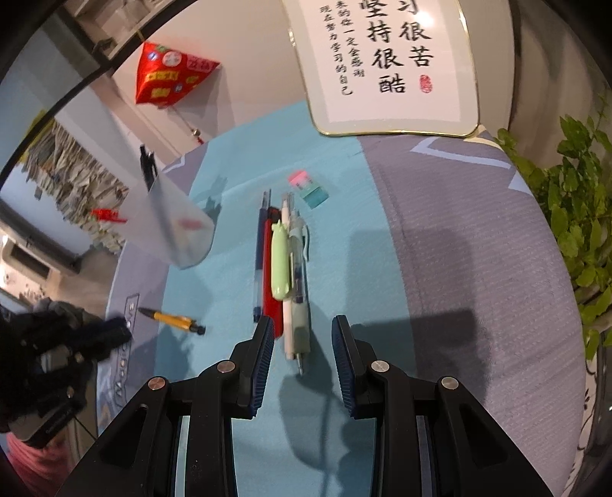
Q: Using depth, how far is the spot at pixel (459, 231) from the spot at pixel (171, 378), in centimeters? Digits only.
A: 28.8
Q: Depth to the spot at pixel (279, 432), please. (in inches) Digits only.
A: 5.3
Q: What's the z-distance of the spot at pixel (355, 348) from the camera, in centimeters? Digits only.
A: 9.2
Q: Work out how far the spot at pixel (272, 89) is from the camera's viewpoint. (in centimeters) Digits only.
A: 46.6
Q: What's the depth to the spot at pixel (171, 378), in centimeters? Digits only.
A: 18.5
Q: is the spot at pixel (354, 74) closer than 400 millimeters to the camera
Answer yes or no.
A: yes
